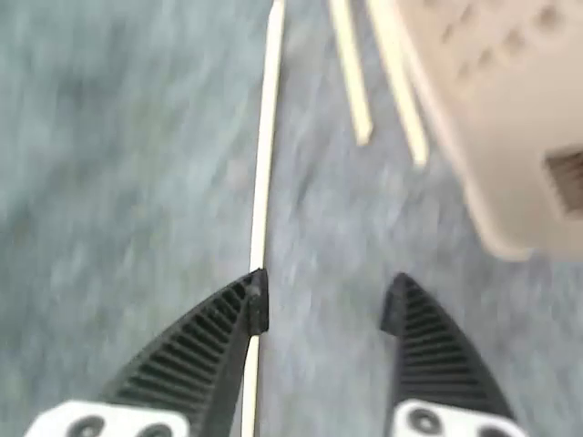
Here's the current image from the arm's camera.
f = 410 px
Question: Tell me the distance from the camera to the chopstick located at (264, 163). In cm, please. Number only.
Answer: 18.8

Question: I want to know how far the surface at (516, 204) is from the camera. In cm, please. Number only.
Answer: 16.8

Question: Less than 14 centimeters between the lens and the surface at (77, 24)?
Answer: no

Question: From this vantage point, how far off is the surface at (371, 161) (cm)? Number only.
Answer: 19.2

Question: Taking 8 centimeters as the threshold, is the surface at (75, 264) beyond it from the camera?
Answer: yes

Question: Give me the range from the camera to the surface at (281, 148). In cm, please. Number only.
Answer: 18.8

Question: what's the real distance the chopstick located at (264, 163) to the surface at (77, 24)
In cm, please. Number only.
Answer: 10.1

